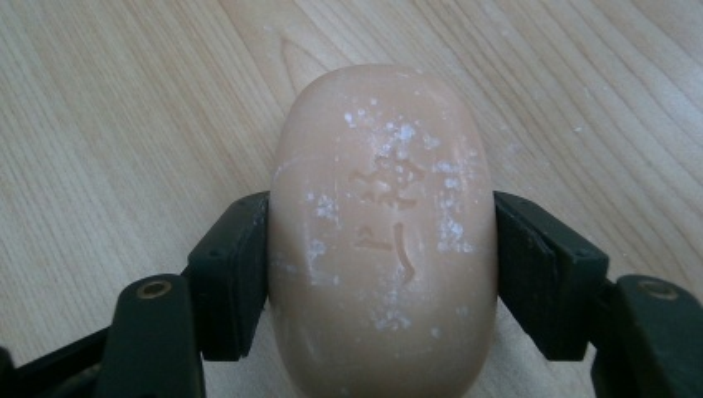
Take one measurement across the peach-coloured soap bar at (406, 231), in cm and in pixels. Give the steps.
Actual size ≈ 4.9 cm
Edge pixels: (269, 231), (496, 231)
Apparent size = 496 - 269 = 227 px
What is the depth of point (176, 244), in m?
0.11
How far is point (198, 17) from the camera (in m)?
0.13
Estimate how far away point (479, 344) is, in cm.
7.2
